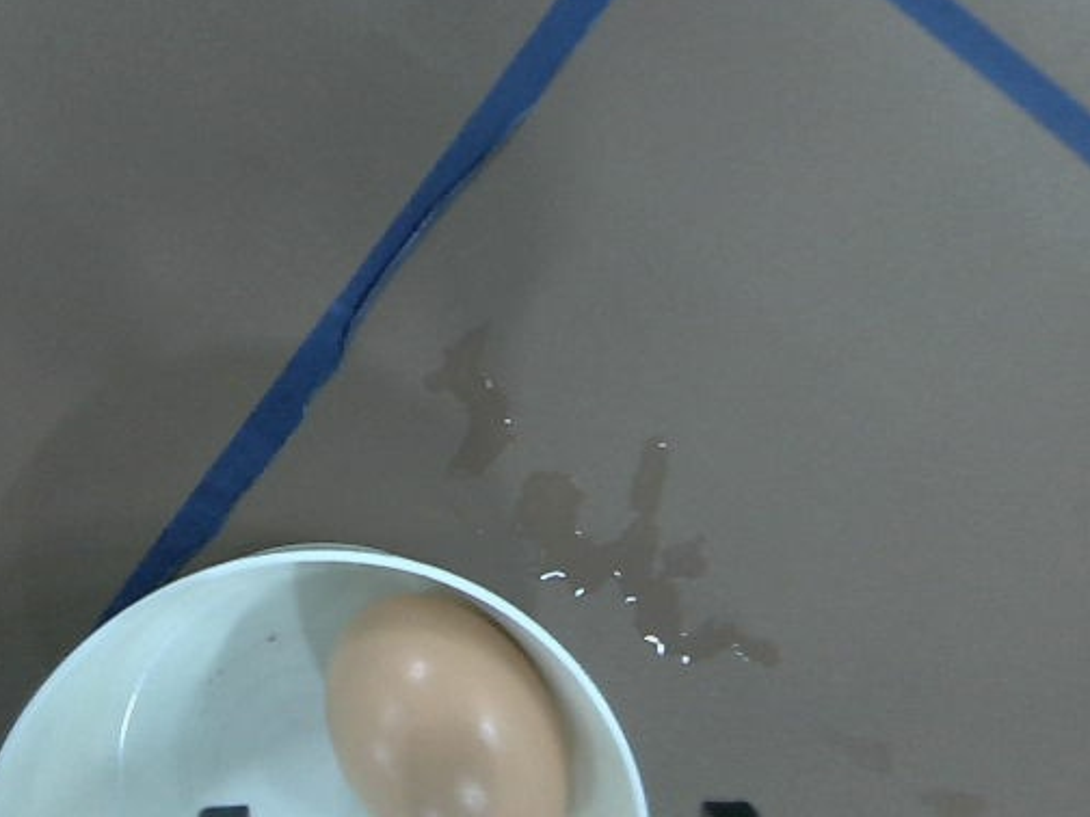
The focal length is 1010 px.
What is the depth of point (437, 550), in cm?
22.9
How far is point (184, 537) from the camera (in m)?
0.23
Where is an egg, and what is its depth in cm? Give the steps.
Position in the image: (442, 714)
Opposite edges: (327, 705), (556, 705)
Apparent size = 556 - 327 = 229 px
Real size ≈ 4.9 cm
Distance from the camera = focal length · real size / apparent size = 1010 · 4.9 / 229 = 21.6 cm
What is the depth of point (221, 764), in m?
0.22
